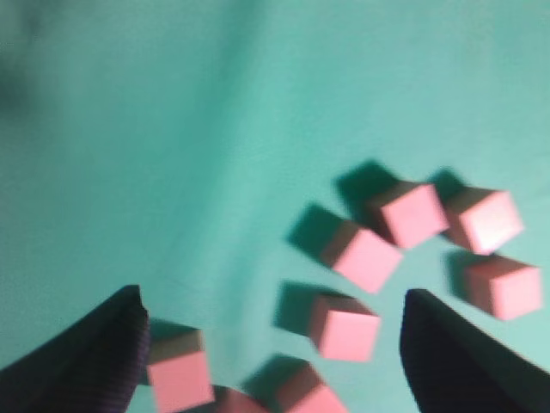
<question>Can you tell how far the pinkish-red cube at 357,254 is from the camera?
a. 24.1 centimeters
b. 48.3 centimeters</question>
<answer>a</answer>
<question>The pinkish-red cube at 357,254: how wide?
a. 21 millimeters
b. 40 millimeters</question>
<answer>b</answer>
